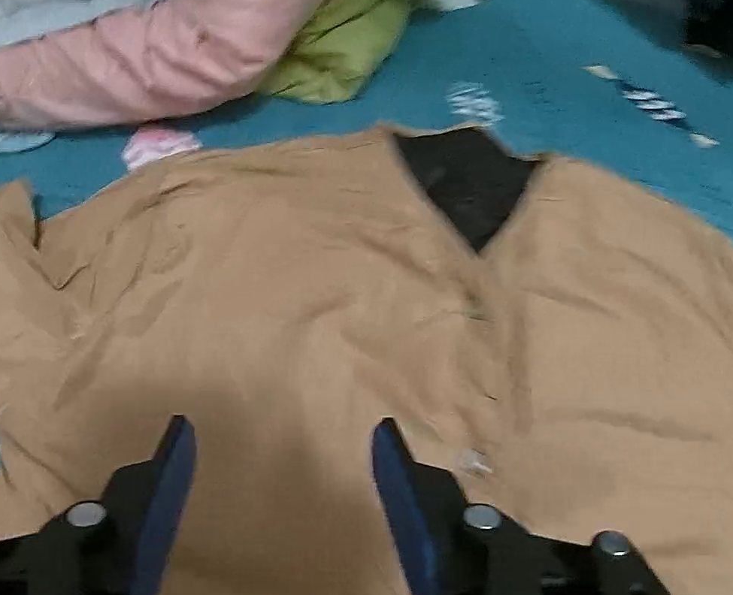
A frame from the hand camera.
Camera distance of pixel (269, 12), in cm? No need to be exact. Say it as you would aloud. twenty-nine centimetres
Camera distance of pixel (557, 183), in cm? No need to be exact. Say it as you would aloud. thirty centimetres
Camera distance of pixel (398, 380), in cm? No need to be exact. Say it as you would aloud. twenty-two centimetres
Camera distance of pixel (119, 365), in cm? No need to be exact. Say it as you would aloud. twenty centimetres
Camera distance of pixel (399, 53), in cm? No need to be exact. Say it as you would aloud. forty-four centimetres
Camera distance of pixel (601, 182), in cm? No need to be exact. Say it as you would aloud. thirty centimetres
